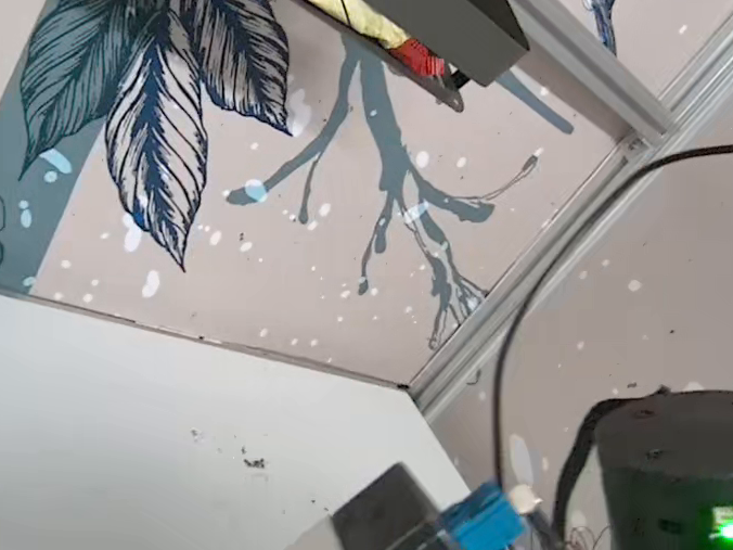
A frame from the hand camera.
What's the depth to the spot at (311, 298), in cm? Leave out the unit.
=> 82.7
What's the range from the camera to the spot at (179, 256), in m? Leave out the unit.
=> 0.694
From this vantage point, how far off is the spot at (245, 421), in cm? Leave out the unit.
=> 67.1
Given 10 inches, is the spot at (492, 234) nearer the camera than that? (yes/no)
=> No
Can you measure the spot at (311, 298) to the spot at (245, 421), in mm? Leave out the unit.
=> 192
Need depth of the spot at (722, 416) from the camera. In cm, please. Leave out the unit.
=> 24.3
